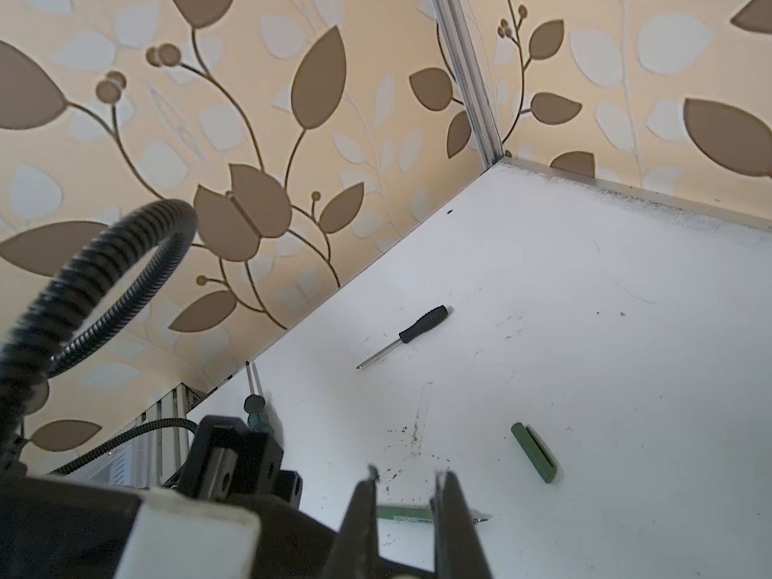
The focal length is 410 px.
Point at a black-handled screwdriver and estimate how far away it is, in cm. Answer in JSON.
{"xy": [437, 315], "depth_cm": 56.2}
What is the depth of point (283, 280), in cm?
75.4
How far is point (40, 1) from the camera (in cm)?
48.3
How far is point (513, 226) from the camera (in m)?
0.647
